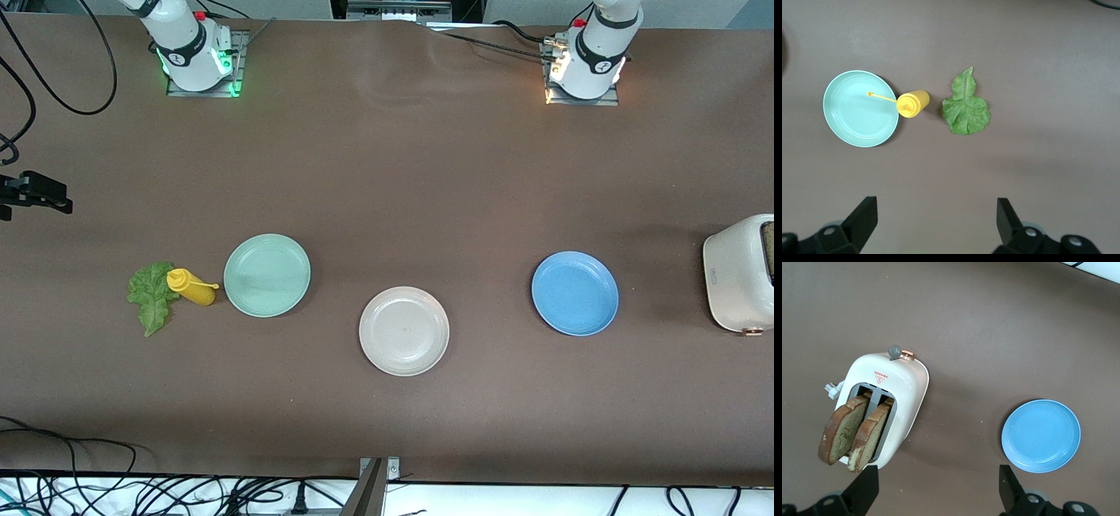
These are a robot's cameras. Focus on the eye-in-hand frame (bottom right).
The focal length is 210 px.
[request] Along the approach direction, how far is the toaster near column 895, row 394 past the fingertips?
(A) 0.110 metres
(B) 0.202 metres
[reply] B
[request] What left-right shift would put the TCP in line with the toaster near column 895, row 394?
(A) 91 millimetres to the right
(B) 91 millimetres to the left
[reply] B
